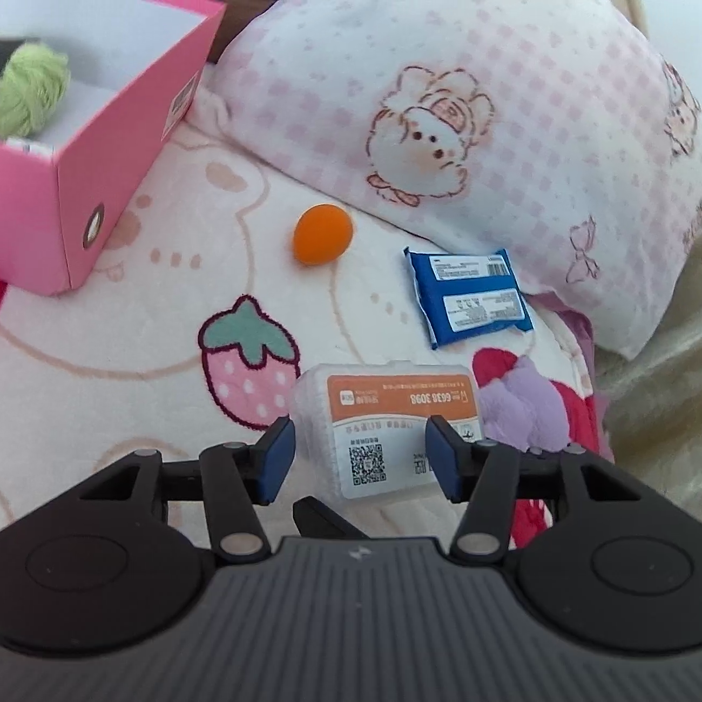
Query: What's the distance to the blanket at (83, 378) from the camera position?
A. 13 inches B. 7 inches C. 3 inches
Result: B
Query: Please tell me whether the wipes packet or the sponge is farther from the camera.
A. the sponge B. the wipes packet
Result: B
Query: Depth reading at the pillow?
A. 13 inches B. 131 inches C. 61 inches D. 28 inches
Result: A
